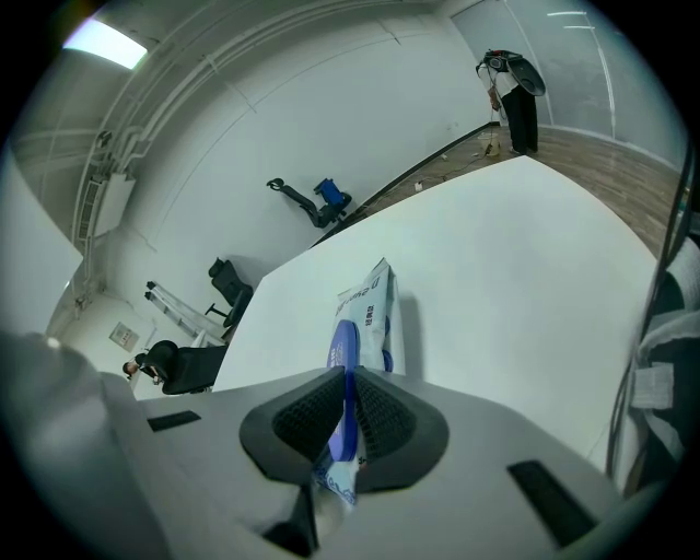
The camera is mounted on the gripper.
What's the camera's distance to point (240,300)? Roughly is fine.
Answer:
109 cm.
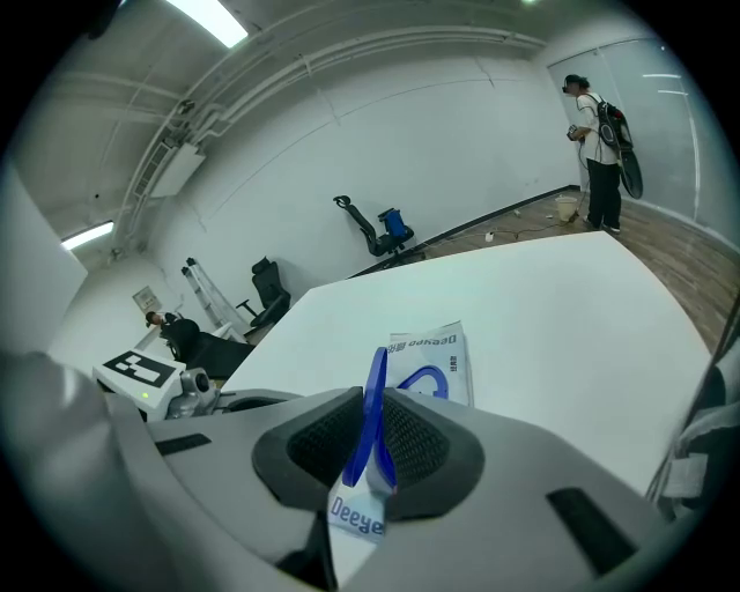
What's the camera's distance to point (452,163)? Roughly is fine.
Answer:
185 cm.
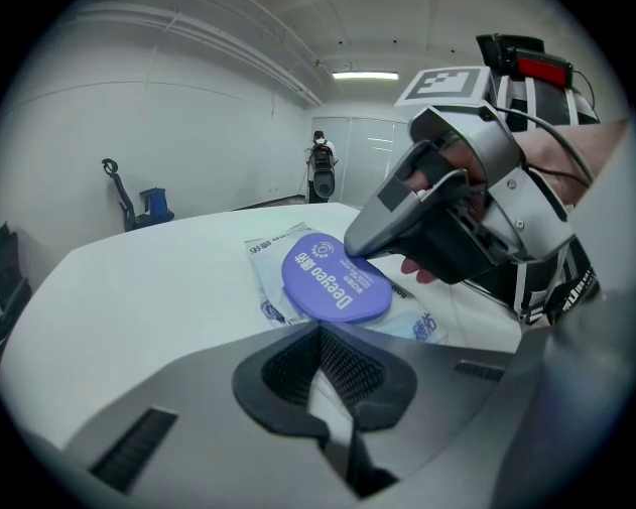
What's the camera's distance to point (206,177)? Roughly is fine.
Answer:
185 cm.
